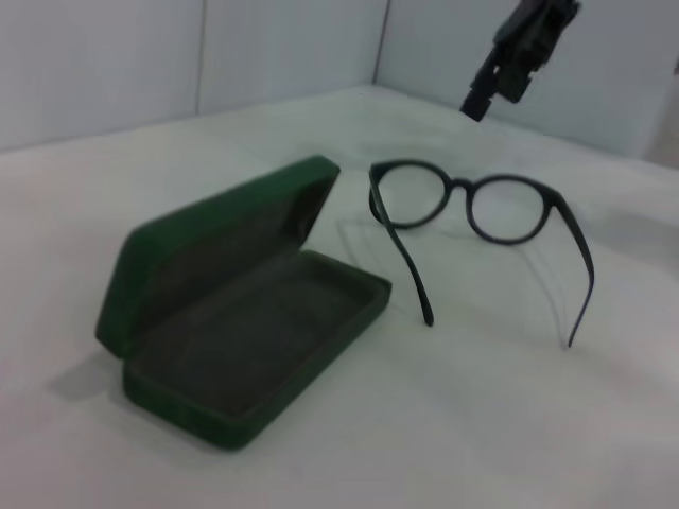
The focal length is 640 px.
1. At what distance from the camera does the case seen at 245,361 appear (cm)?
30.0 cm.
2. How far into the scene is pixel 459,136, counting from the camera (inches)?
30.6 in.
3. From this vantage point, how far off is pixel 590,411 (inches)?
12.9 in.
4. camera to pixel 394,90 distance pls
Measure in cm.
94.3 cm.
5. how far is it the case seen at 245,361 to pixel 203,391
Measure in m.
0.029 m.
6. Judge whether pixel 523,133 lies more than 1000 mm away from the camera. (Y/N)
N.
